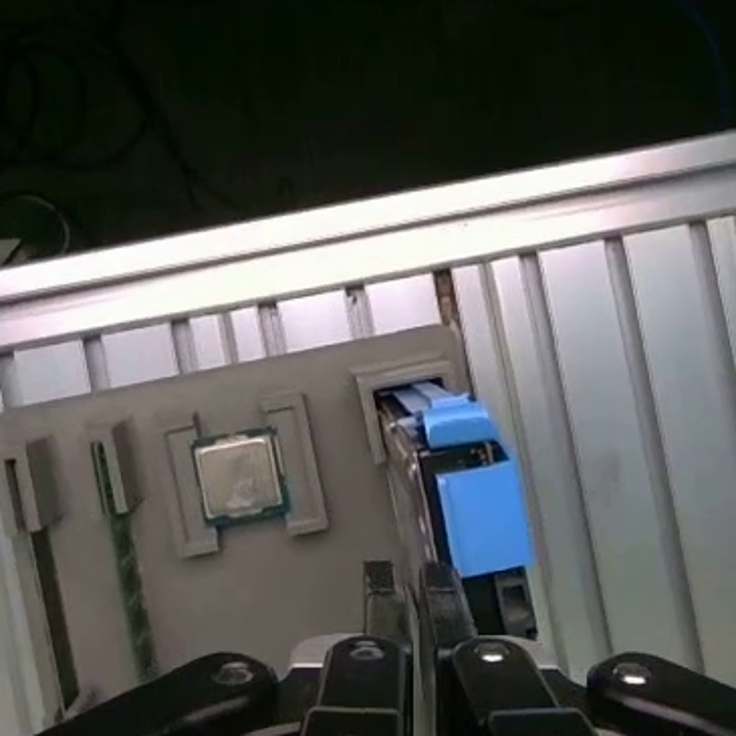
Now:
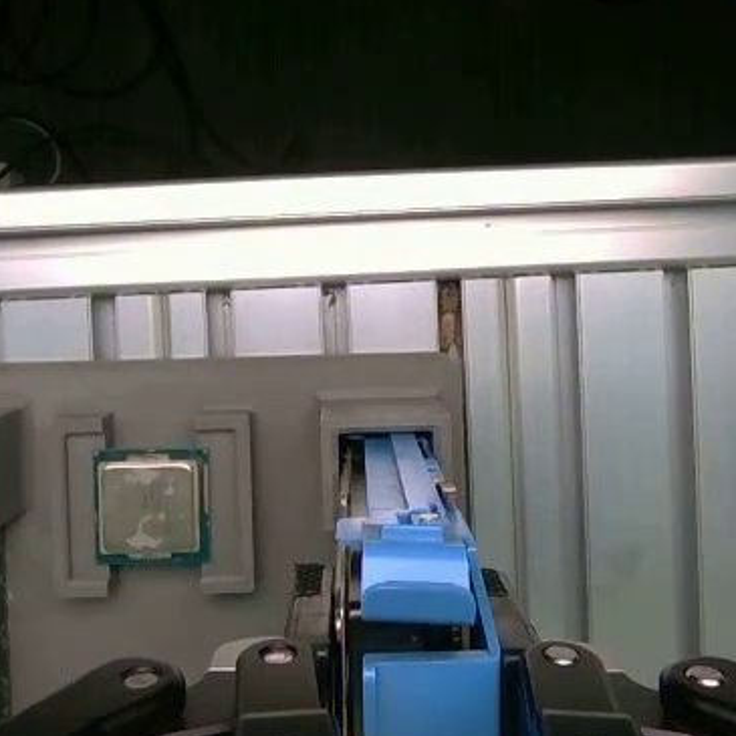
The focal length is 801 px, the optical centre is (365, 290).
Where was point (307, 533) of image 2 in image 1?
[362, 472]
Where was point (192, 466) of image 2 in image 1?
[266, 440]
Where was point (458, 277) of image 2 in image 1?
[448, 267]
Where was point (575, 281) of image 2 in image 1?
[538, 257]
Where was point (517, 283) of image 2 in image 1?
[493, 266]
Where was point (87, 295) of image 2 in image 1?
[167, 321]
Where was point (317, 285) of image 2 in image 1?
[341, 289]
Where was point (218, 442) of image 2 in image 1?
[283, 418]
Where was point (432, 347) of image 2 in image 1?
[436, 322]
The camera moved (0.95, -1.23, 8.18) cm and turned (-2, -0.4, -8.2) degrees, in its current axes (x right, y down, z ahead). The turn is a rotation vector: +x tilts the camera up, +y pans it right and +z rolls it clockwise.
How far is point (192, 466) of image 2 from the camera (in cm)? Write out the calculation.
Match in image 1: (266, 440)
Lens distortion: small
Without the rotation = (266, 440) rotated by (2, 0.4, 8.2) degrees = (254, 396)
Disparity in y = 396 - 466 = -70 px
Pixels from centre = 396 - 290 = 106 px
Depth = (focal length * move down - pixels from centre * move ahead) / disparity = (801 * (-1.23) - 106 * 8.18) / (-70) = (-985.23 - 867.08) / (-70) = -1852.31 / (-70) = 26.5 cm
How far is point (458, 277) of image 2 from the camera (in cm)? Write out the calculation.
Match in image 1: (448, 267)
Lens distortion: small
Without the rotation = (448, 267) rotated by (2, 0.4, 8.2) degrees = (458, 252)
Disparity in y = 252 - 277 = -25 px
Pixels from centre = 252 - 290 = -38 px
Depth = (focal length * move down - pixels from centre * move ahead) / disparity = (801 * (-1.23) - (-38) * 8.18) / (-25) = (-985.23 - (-310.84)) / (-25) = -674.39 / (-25) = 27.0 cm
